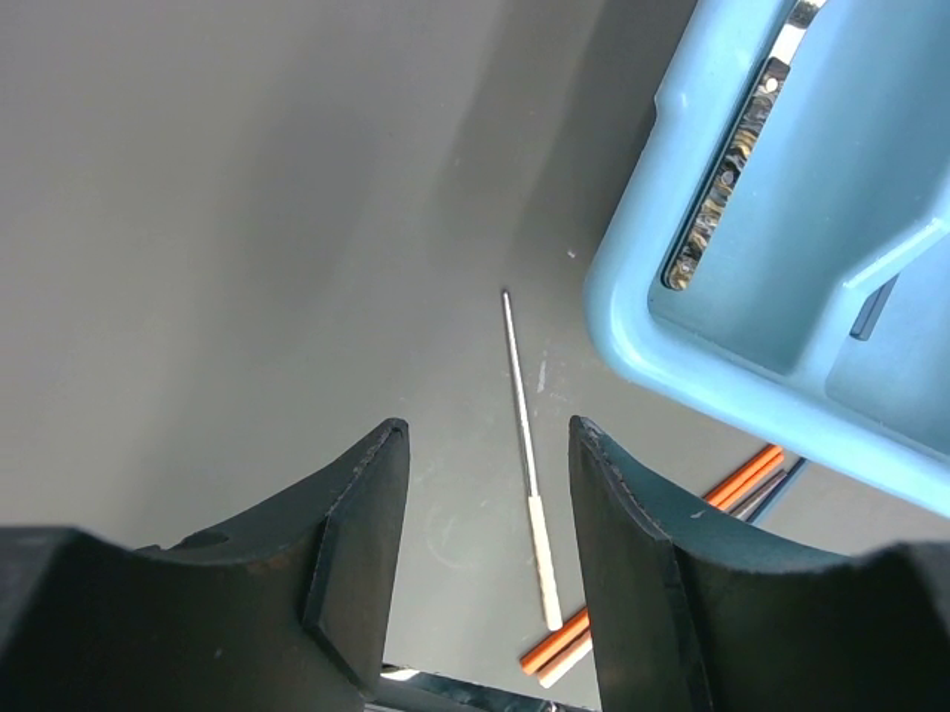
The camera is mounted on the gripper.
For alignment with the beige handle @ (536, 511), what lateral step should the arm take? I need it in centimetres. Spell it out.
Three centimetres right.
If the end effector travels 3 centimetres straight along where it's pointed, does it stop short of the beige handle @ (536, 511)? True or false?
True.
